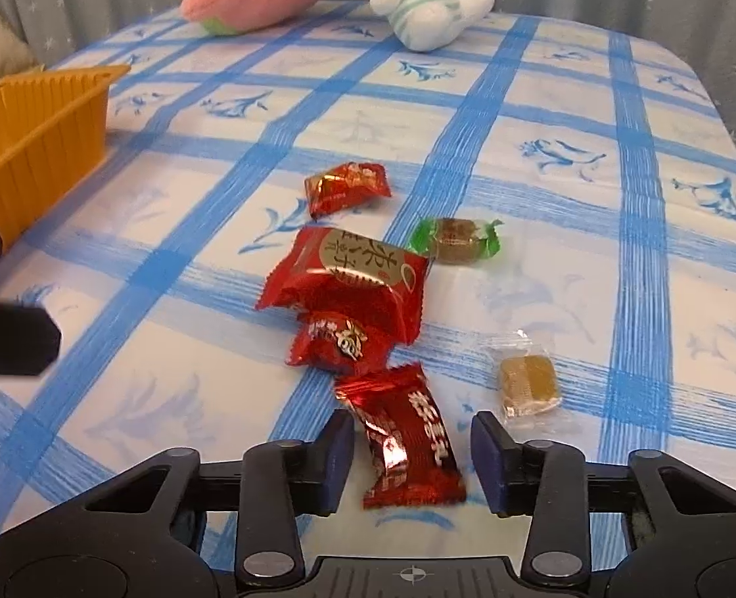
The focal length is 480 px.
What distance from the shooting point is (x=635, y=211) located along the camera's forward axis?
0.817 ft

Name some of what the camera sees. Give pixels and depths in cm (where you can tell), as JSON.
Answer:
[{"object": "clear-wrapped brown candy", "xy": [526, 380]}, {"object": "green candy", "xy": [457, 238], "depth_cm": 22.3}, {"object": "big red packet", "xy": [351, 278], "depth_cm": 18.9}, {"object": "long red candy", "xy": [407, 452], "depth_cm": 15.2}, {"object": "small red candy", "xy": [335, 340], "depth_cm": 18.2}]

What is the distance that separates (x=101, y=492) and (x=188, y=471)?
0.68 inches

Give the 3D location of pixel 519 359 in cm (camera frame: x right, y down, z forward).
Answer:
(5.7, 2.3, 17.8)

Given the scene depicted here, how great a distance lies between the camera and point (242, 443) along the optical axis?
0.173m

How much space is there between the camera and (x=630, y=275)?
21.7 cm

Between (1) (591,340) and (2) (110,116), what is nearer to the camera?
(1) (591,340)

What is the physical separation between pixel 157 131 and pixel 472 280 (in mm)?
280

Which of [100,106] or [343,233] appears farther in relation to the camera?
[100,106]

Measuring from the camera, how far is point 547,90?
1.185ft

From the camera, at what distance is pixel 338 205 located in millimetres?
260

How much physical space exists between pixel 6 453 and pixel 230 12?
470 mm

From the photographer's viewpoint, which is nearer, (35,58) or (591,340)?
(591,340)

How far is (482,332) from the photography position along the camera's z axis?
200 millimetres

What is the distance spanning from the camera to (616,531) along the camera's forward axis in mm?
124

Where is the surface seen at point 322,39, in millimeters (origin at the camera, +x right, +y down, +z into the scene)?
(-54, -277, 474)

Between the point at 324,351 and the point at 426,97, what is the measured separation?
0.249m

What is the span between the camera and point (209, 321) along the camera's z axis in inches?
8.44
